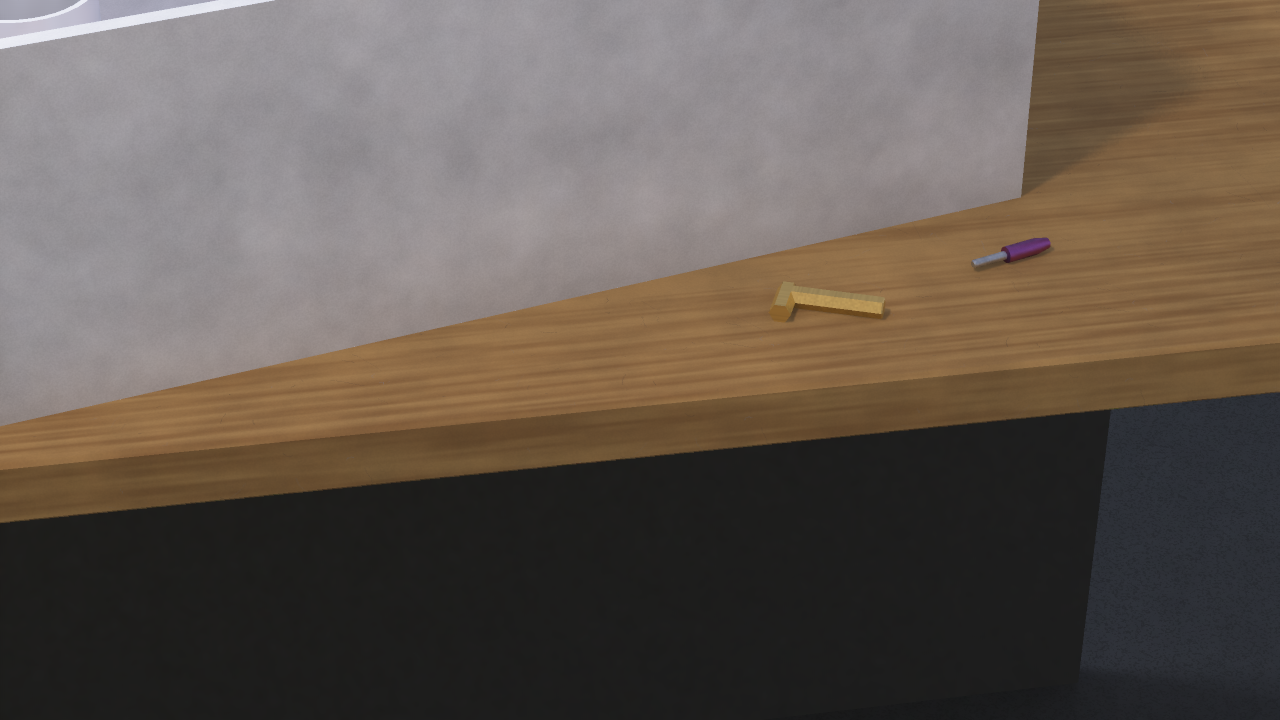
The depth of the hex key near x=823, y=302 is 119.8 cm.
The depth of the spot at x=640, y=594 is 208.0 cm.
The depth of the plug near x=1014, y=252 is 123.3 cm.
The depth of the spot at x=449, y=154 is 114.6 cm.
The depth of the spot at x=1008, y=275 is 122.8 cm.
